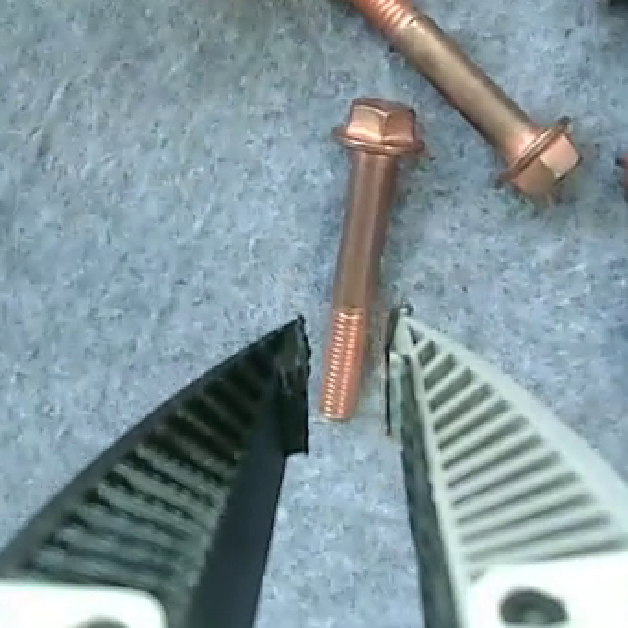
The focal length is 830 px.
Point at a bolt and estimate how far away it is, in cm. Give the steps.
Location: (361, 244)
Edges: (364, 378), (382, 100)
Size in the image = sqrt((382 - 364)^2 + (378 - 100)^2) = 279 px
Real size ≈ 6.5 cm
Distance from the camera = focal length * real size / size in the image = 830 * 6.5 / 279 = 19.3 cm
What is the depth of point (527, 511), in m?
0.089
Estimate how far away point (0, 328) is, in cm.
21.8
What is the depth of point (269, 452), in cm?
11.1
